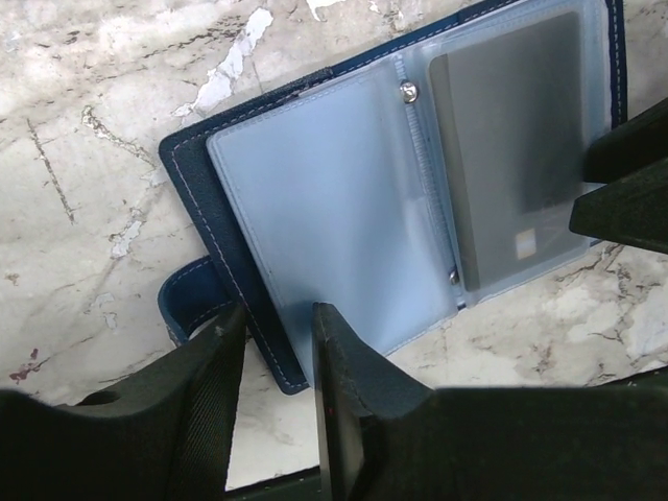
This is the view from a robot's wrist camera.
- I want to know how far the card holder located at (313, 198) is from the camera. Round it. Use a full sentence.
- The depth of the card holder located at (313, 198) is 0.15 m.
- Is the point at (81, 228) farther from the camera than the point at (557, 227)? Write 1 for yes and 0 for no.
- 0
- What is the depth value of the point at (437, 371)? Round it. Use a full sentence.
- The point at (437, 371) is at a depth of 0.19 m.
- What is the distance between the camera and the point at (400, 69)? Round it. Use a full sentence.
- The point at (400, 69) lies at roughly 0.15 m from the camera.
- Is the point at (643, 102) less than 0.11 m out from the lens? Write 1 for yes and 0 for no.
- 0
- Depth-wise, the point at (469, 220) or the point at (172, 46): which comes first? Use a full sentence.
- When the point at (469, 220) and the point at (172, 46) are compared by distance to the camera, the closer is the point at (172, 46).
